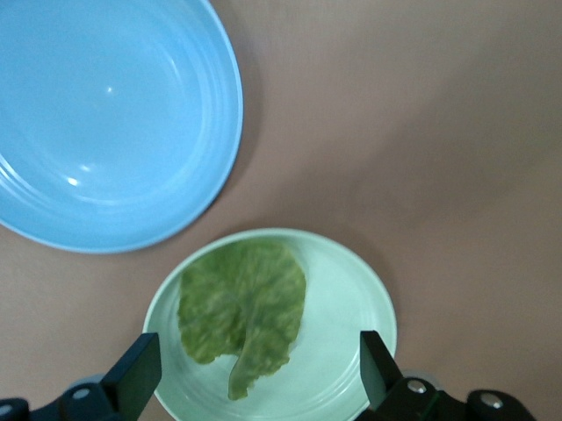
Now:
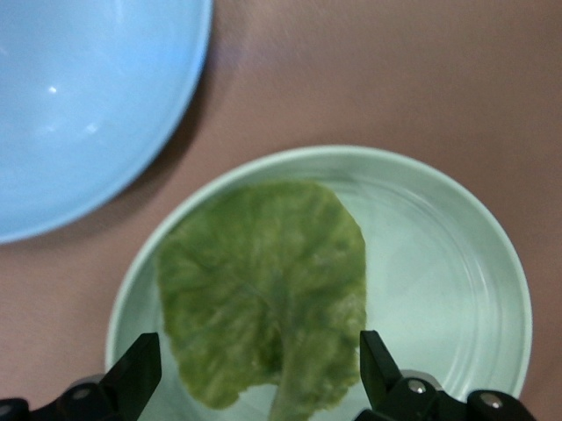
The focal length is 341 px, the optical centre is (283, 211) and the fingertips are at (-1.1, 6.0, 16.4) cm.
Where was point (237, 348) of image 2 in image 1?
[218, 330]
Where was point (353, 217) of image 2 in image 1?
[301, 267]
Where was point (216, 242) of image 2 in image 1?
[217, 269]
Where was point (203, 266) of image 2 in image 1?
[207, 280]
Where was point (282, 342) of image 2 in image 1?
[246, 332]
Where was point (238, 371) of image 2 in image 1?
[217, 344]
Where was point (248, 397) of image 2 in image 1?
[219, 360]
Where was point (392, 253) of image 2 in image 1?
[322, 289]
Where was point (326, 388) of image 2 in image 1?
[267, 363]
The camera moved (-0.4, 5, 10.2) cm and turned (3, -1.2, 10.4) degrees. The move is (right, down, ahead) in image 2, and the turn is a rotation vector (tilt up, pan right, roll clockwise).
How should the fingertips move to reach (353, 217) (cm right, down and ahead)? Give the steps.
Same point in image 1: (301, 267)
Lens distortion: small
Without the rotation = (301, 267) rotated by (-3, 1.2, -10.4) degrees = (320, 281)
Shift in y = 281 - 217 = 64 px
Pixels from centre = 281 - 211 = 70 px
Depth = (focal length * move down - pixels from centre * move ahead) / shift = (341 * 5 - 70 * 10.2) / 64 = (1705 - 714) / 64 = 991 / 64 = 15.5 cm
Right of the camera = (x - centre x) * depth / focal length = (353 - 283) * 15.5 / 341 = 3.2 cm
Down from the camera = (y - centre y) * depth / focal length = (217 - 211) * 15.5 / 341 = 0.3 cm
From the fingertips = (right, down, depth) - fingertips = (3.2, 0.3, 15.5) - (-1.1, 6.0, 16.4) = (4.3, -5.7, -0.9) cm
Is that point where the fingertips would close? no
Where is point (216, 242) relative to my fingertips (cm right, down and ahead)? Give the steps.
Same point in image 1: (217, 269)
Lens distortion: small
Without the rotation = (217, 269) rotated by (-3, 1.2, -10.4) degrees = (237, 298)
Shift in y = 298 - 242 = 56 px
Pixels from centre = 298 - 211 = 87 px
Depth = (focal length * move down - pixels from centre * move ahead) / shift = (341 * 5 - 87 * 10.2) / 56 = (1705 - 887.4) / 56 = 817.6 / 56 = 14.6 cm
Right of the camera = (x - centre x) * depth / focal length = (216 - 283) * 14.6 / 341 = -2.9 cm
Down from the camera = (y - centre y) * depth / focal length = (242 - 211) * 14.6 / 341 = 1.3 cm
From the fingertips = (right, down, depth) - fingertips = (-2.9, 1.3, 14.6) - (-1.1, 6.0, 16.4) = (-1.8, -4.7, -1.8) cm
Is that point where the fingertips would close? no
